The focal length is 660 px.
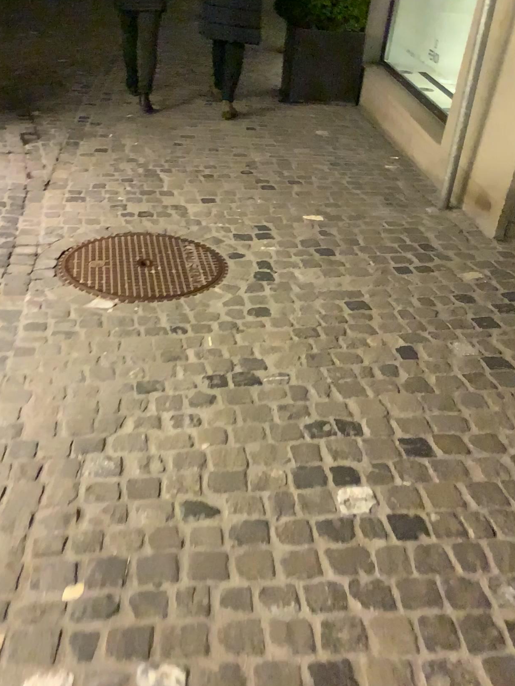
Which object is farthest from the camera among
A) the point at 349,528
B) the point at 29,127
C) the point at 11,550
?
the point at 29,127

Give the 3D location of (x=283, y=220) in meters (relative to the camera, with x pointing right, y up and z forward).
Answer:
(0.14, 0.64, 3.46)

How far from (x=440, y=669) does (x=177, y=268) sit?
1978 mm

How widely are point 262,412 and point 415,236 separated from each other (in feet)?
5.69

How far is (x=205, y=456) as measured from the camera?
5.98 feet

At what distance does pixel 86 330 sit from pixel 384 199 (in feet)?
7.02

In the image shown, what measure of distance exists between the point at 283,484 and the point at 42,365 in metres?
0.94

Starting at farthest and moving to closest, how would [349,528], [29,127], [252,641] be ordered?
1. [29,127]
2. [349,528]
3. [252,641]

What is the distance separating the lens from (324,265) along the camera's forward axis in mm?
2999

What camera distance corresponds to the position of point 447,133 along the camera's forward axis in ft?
11.7

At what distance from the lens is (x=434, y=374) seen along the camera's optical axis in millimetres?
2223

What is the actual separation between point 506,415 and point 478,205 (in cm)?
171

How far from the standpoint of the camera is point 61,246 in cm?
302

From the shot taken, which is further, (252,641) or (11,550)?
(11,550)

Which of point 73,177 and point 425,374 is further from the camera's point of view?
point 73,177

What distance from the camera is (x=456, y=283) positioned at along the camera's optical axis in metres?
2.87

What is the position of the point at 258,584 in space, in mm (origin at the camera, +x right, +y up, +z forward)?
(3, -535, 1466)

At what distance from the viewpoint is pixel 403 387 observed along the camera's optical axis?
7.06ft

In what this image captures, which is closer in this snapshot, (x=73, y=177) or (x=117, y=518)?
(x=117, y=518)

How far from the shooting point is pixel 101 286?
2.69 m

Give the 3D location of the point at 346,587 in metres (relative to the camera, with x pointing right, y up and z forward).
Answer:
(0.20, -0.54, 1.47)

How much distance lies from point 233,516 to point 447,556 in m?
0.51

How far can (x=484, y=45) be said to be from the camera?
3317 millimetres
